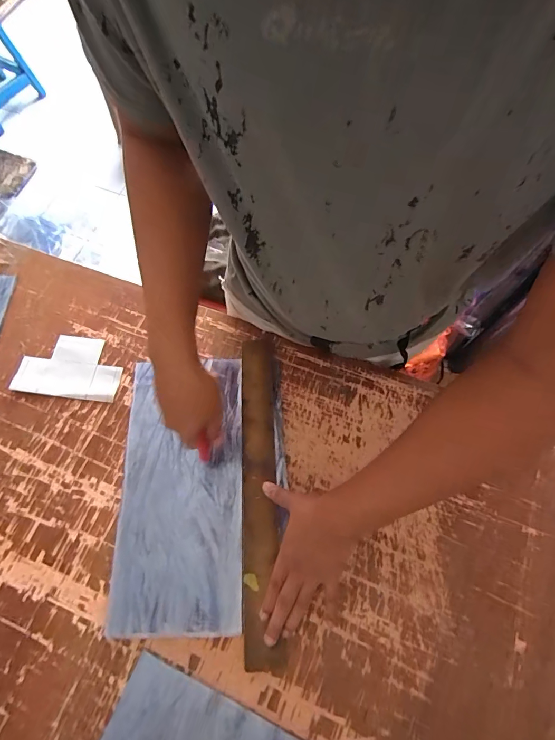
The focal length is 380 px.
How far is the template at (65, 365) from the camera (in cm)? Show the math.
Edges: (21, 361), (122, 373)
Real span ≈ 16.6 cm
Apparent span = √((122 − 21)² + (373 − 361)²) = 102 px
Depth = focal length × real span ÷ apparent span = 380 × 16.6 ÷ 102 = 61.8 cm
